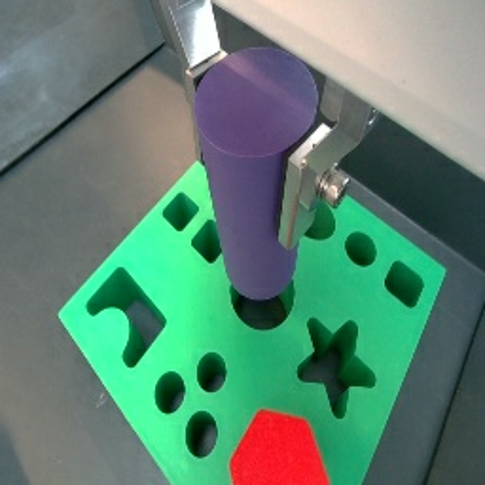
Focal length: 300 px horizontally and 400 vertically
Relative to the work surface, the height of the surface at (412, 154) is 5.6 cm.
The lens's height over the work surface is 27.0 cm.
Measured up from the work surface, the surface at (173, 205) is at 4.3 cm.
